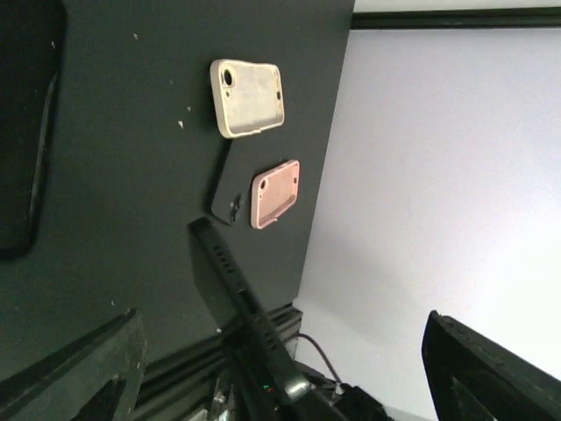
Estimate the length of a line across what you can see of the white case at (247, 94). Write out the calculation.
Real size ≈ 7.8 cm
Edges: (242, 61), (254, 133)
Apparent size = sqrt((254 - 242)^2 + (133 - 61)^2) = 73 px
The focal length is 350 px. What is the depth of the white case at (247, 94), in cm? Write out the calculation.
Depth = focal length * real size / apparent size = 350 * 7.8 / 73 = 37.4 cm
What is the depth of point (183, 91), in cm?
30.2
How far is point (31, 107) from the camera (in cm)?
18.9
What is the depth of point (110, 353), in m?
0.077
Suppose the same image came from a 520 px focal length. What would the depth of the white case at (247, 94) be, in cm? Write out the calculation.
Depth = focal length * real size / apparent size = 520 * 7.8 / 73 = 55.6 cm
